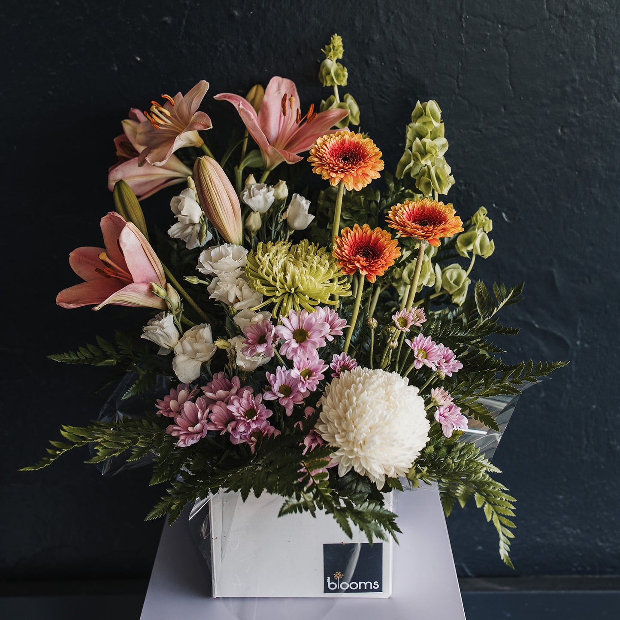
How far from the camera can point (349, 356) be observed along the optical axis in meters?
0.69

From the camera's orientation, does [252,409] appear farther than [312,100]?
No

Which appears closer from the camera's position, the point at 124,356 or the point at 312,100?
the point at 124,356

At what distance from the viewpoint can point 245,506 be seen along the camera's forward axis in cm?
74

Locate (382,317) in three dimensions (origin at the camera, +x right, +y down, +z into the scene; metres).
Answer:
(0.12, 0.01, 0.83)

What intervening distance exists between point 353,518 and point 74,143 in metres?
0.82

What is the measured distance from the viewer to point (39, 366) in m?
1.08

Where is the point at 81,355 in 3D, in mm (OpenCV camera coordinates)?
(-341, 67, 758)

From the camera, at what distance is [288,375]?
2.12ft

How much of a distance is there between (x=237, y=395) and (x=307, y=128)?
432mm

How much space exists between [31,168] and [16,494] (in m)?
0.73

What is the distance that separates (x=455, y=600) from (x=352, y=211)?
2.12ft

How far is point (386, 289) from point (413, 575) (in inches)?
19.2

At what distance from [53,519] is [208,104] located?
99cm

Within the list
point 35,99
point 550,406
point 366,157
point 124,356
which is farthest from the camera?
point 550,406

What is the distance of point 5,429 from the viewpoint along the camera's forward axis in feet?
3.65

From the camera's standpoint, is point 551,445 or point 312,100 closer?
point 312,100

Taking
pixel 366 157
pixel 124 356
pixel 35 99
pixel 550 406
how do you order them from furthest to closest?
pixel 550 406 > pixel 35 99 > pixel 124 356 > pixel 366 157

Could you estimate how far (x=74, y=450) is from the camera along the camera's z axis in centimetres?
113

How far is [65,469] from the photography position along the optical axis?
3.75ft

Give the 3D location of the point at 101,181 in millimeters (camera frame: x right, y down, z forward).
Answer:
(-396, -244, 968)

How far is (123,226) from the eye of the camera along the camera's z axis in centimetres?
69

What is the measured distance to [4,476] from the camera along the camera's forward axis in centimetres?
114
